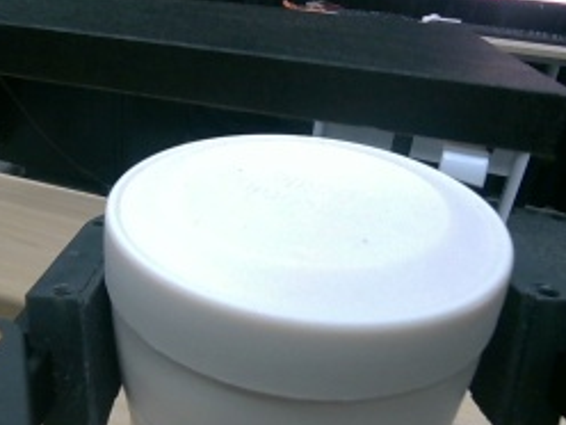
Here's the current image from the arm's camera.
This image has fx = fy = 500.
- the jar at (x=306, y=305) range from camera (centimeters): 5.6
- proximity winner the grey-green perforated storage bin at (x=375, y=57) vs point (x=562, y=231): not found
